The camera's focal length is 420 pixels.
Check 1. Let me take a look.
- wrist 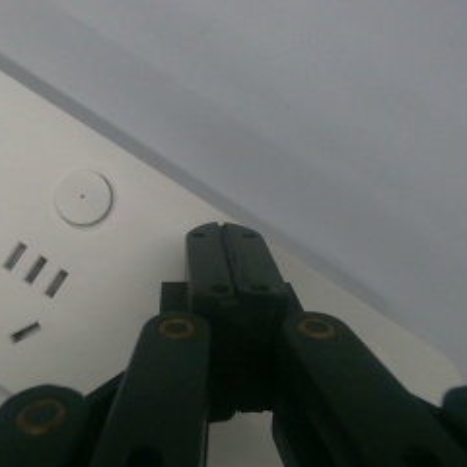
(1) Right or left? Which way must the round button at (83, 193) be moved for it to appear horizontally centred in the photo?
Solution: right
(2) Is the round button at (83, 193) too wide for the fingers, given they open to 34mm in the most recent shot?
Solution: no
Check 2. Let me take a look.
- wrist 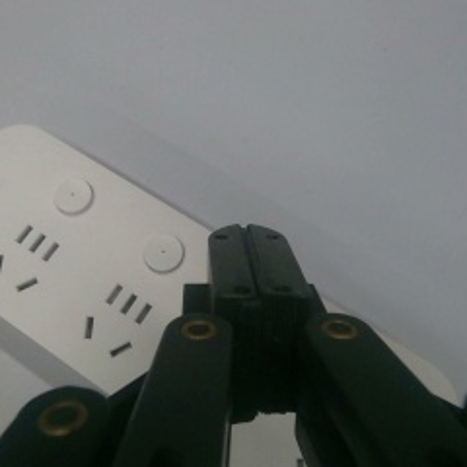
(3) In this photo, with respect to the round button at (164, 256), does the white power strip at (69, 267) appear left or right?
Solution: left
